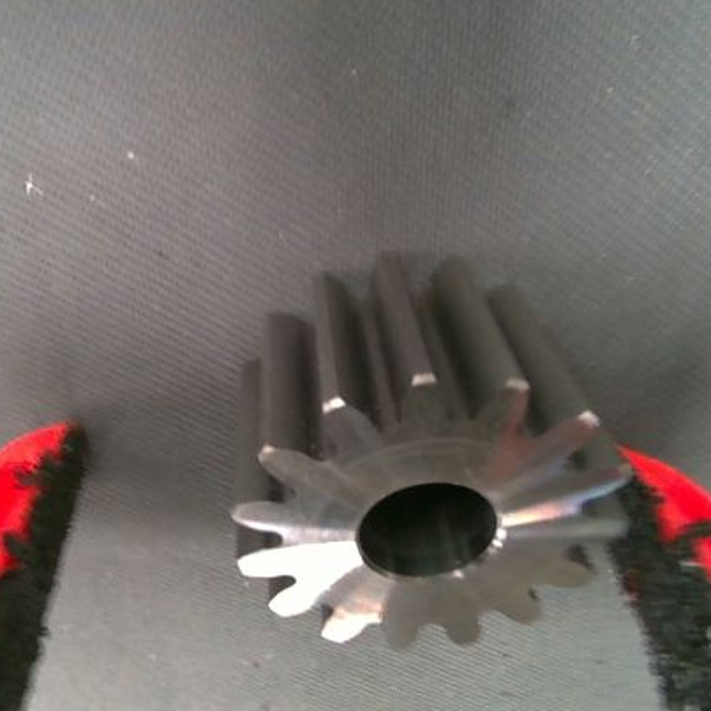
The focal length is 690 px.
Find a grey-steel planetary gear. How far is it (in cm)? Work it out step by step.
Position in the image: (429, 471)
Opposite edges: (240, 440), (629, 468)
Apparent size = √((629 − 240)² + (468 − 440)²) = 390 px
Actual size ≈ 4.1 cm
Depth = focal length × actual size ÷ apparent size = 690 × 4.1 ÷ 390 = 7.3 cm
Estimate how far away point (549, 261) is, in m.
0.082
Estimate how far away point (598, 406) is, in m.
0.095
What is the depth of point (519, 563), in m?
0.076
